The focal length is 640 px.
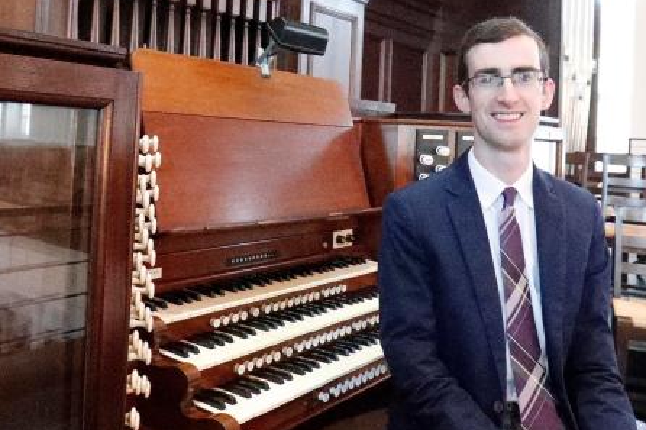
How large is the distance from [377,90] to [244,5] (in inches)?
64.3

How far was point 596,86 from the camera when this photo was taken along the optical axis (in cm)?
516

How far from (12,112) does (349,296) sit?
1492mm

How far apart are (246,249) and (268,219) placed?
0.12m

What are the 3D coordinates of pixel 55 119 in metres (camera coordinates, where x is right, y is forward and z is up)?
(-0.50, 1.18, 0.18)

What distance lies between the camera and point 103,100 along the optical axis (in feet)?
3.96

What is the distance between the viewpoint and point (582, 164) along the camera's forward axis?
15.3 feet

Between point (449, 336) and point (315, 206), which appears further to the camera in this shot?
point (315, 206)

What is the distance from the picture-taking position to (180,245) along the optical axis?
6.21ft

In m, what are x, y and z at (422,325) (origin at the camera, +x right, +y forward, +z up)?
(0.23, 1.56, -0.25)

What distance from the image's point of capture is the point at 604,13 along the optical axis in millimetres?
9032

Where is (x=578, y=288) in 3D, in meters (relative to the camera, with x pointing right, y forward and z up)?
(0.61, 1.63, -0.17)

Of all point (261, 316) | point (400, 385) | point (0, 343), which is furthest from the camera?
point (261, 316)

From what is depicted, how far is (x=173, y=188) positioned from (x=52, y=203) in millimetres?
656

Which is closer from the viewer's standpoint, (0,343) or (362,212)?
(0,343)

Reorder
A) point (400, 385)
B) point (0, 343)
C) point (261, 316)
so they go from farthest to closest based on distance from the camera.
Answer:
point (261, 316) > point (400, 385) > point (0, 343)

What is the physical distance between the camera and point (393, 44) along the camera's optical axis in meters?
4.24

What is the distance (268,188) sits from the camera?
217 cm

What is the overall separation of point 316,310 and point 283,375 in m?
0.31

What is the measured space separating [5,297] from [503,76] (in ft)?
3.87

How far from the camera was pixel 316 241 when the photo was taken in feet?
7.88

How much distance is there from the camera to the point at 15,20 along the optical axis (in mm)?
1873

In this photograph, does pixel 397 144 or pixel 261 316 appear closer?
pixel 261 316
